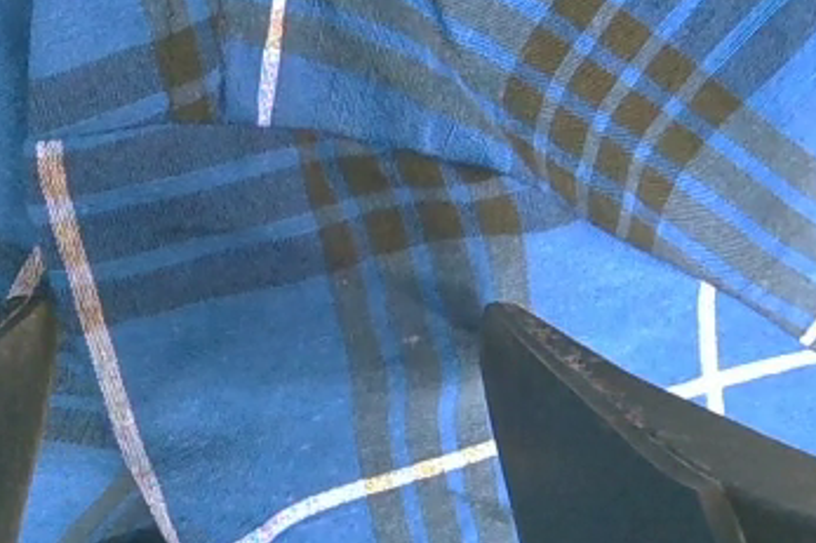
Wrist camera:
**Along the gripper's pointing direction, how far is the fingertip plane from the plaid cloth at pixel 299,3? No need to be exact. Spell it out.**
twenty-nine millimetres

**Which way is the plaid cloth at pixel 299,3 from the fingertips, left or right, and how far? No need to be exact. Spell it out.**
five millimetres to the right

